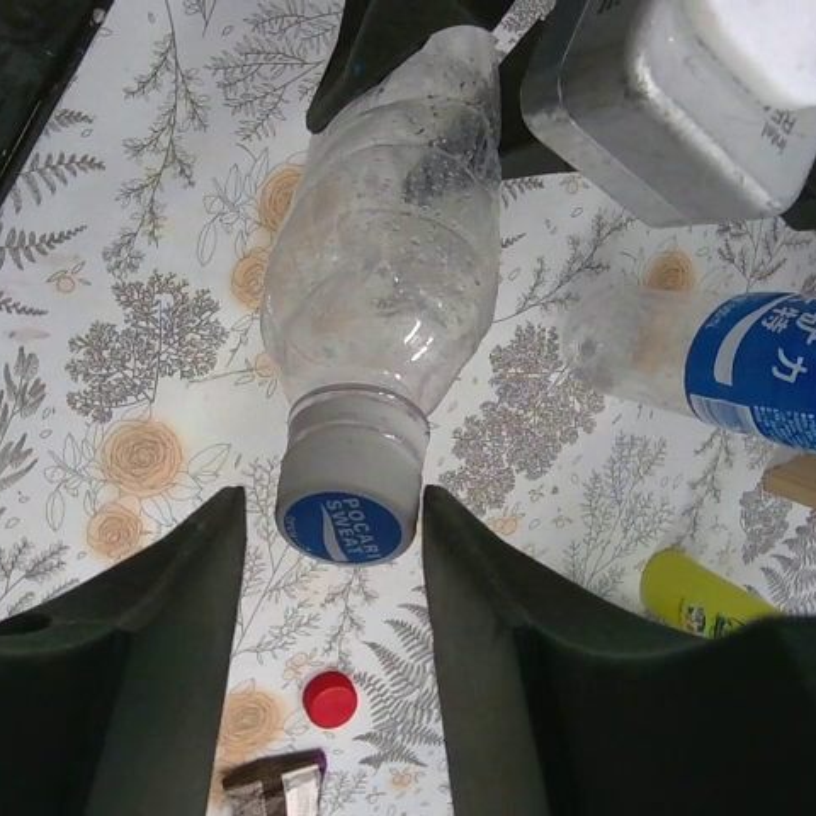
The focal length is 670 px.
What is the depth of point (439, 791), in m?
0.446
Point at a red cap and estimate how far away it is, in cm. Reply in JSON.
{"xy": [328, 692], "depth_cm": 39.0}
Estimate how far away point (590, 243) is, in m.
0.386
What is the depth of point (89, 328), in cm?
31.4
